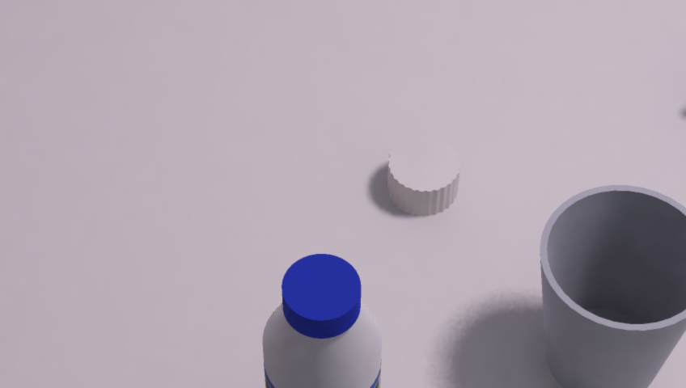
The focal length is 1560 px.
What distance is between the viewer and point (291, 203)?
0.77m

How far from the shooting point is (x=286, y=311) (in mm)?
587

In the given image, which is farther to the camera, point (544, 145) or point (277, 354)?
point (544, 145)

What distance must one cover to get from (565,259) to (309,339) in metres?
0.15

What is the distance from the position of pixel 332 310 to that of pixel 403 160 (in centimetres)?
19.0

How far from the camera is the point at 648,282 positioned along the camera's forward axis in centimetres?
70.2

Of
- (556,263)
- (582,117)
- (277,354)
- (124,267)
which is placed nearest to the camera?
(277,354)

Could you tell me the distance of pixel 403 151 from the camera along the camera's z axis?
0.76 metres

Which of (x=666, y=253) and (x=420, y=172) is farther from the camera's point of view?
(x=420, y=172)

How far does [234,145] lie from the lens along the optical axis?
2.586 feet

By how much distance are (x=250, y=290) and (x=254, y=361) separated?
39 mm

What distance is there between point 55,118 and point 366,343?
0.878ft

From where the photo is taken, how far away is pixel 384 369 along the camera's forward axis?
0.71m

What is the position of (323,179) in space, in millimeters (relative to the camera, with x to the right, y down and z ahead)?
(-9, -7, 776)

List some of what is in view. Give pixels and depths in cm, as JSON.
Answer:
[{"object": "cup", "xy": [615, 280], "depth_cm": 71.1}]

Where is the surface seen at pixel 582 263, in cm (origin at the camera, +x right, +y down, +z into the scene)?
(10.8, 3.1, 70.1)

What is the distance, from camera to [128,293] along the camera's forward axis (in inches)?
28.95

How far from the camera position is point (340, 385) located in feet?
1.98
